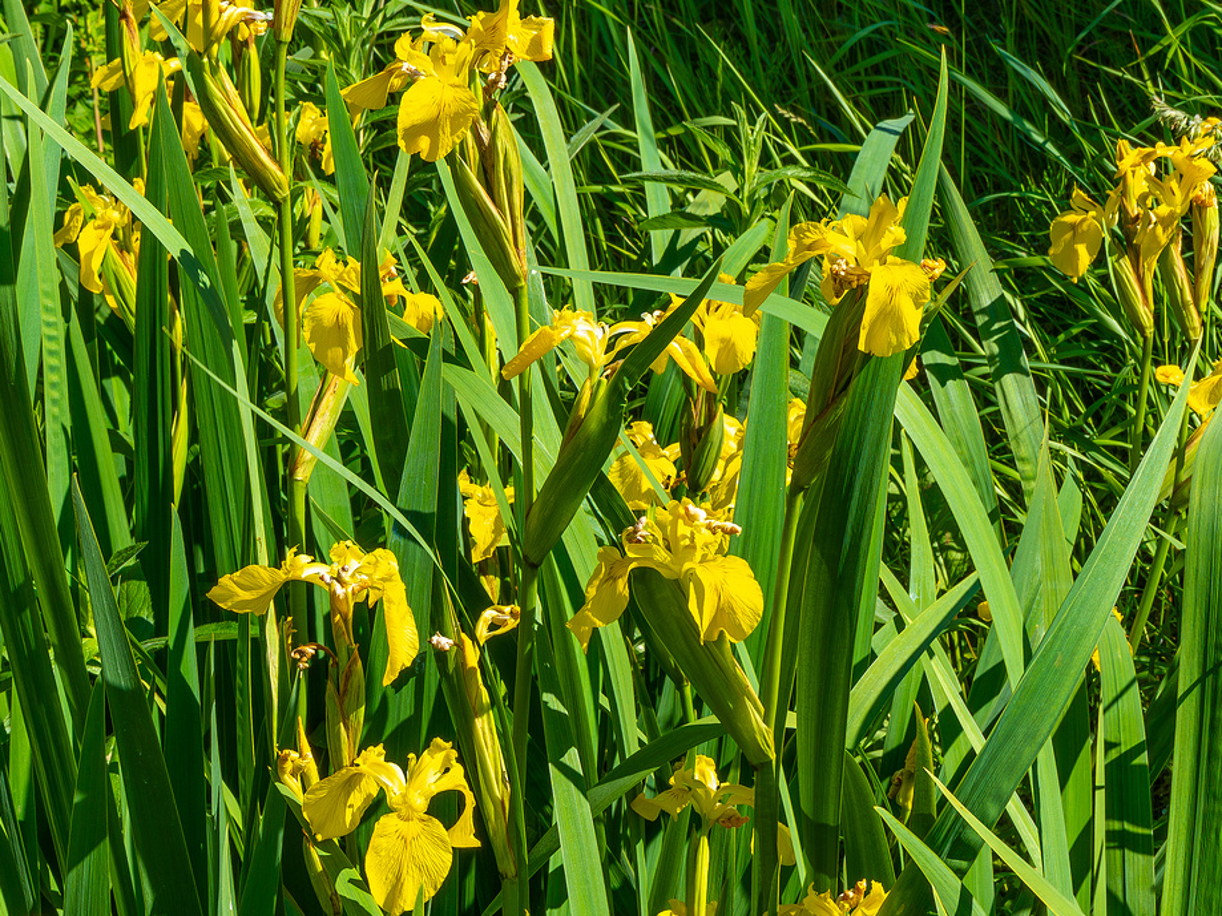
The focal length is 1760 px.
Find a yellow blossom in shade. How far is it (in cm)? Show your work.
Location: (341, 592)
Endpoints: (228, 574), (414, 613)
Size in pixels = sqrt((414 - 228)**2 + (613 - 574)**2) = 190 px
Physical size ~ 8.6 cm
Depth = focal length * physical size / size in pixels = 1760 * 8.6 / 190 = 79.7 cm
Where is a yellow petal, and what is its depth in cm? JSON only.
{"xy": [407, 860], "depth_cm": 74.8}
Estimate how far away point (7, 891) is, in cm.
88.8
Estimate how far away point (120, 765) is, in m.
0.804
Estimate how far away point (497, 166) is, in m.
0.816
